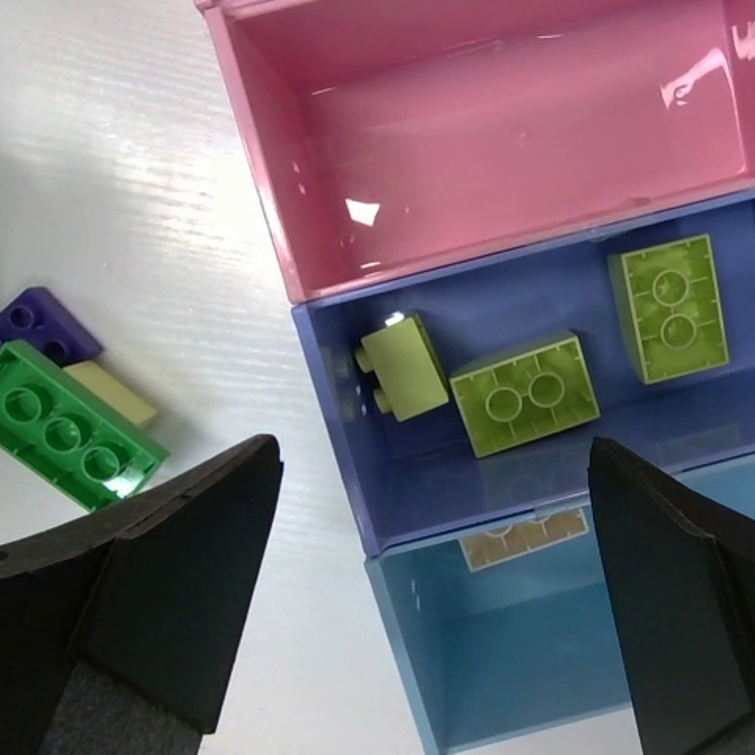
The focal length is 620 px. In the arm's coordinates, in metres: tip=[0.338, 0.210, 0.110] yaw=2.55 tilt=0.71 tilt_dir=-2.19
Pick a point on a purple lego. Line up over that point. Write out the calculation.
Purple lego: at (35, 318)
Where the gripper would land: (434, 400)
Offset right in the picture ≈ -0.144 m
Offset up in the picture ≈ 0.026 m
Picture right, in the arm's axes = (cos(yaw), sin(yaw)) = (cos(2.55), sin(2.55)) = (-0.830, 0.558)
Picture up, in the arm's axes = (-sin(yaw), cos(yaw)) = (-0.558, -0.830)
Move = offset right · picture right + offset up · picture up = -0.144 · (-0.830, 0.558) + 0.026 · (-0.558, -0.830) = (0.105, -0.102) m
Goal = tip + move = (0.338, 0.210) + (0.105, -0.102) = (0.443, 0.108) m
Length of the move = √(0.105² + (-0.102)²) = 0.146 m
Already lined up (within 0.02 m)? 0.146 ≥ 0.02, so no
